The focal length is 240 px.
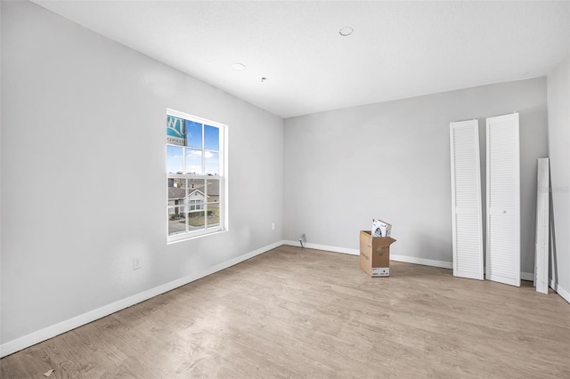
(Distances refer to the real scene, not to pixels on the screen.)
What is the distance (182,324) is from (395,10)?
322cm

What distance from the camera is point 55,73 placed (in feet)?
6.48

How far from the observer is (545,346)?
183 cm

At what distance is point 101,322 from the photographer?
2.16m

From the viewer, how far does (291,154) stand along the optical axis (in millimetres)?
4980

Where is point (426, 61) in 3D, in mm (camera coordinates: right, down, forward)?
(1617, -1464, 2740)

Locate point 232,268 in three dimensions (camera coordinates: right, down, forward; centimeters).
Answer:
(-79, 120, 363)

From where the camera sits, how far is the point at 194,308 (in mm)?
2424

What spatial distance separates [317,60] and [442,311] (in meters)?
2.93

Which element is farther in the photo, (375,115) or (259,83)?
(375,115)

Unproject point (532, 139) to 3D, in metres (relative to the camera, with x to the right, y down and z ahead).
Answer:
(3.21, -0.65, 3.11)

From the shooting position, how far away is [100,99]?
7.34 ft

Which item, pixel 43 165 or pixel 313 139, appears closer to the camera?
pixel 43 165

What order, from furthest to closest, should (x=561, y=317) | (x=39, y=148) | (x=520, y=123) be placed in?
(x=520, y=123) → (x=561, y=317) → (x=39, y=148)

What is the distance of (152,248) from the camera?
267 cm

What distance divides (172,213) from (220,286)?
3.59 feet

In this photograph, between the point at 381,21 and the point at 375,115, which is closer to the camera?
the point at 381,21

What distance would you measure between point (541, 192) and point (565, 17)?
189 cm

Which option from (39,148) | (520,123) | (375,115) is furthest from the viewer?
(375,115)

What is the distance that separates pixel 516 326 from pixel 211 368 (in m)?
2.57

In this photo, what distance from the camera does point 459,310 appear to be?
2.38 meters

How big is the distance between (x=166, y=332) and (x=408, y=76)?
3888 millimetres

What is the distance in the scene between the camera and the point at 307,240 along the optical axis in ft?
15.8
